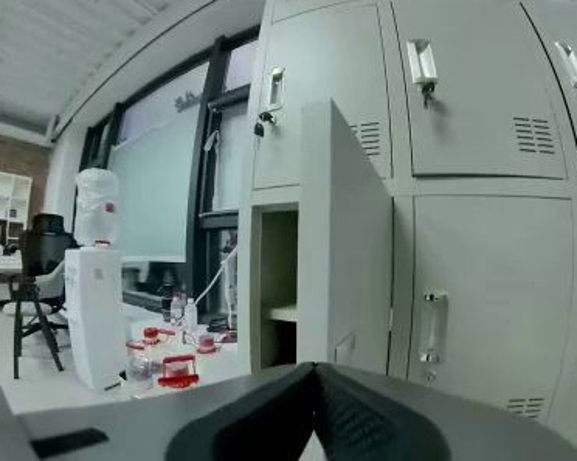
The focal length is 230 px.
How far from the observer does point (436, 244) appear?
0.30 m

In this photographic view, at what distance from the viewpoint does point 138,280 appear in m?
1.98

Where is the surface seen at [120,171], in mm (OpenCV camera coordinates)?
(-1824, -655, 2280)

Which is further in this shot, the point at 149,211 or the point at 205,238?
the point at 149,211

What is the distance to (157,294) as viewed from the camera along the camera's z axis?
1.83 meters

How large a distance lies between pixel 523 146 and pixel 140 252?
2.40 metres

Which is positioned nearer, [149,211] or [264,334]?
[264,334]

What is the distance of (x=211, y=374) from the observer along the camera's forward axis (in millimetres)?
713

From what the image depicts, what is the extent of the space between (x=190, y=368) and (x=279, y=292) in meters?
0.47

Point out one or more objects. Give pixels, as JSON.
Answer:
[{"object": "water dispenser", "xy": [95, 270]}]

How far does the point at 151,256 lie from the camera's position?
1849mm

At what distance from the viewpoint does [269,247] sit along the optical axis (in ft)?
1.61

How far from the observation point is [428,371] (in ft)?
0.94

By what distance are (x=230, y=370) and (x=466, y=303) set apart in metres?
0.78

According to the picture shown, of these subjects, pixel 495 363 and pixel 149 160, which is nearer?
pixel 495 363

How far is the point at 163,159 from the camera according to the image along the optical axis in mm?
1886

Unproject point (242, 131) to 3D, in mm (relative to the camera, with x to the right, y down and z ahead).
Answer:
(-311, -663, 1521)

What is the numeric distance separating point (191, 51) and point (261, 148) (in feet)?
7.17
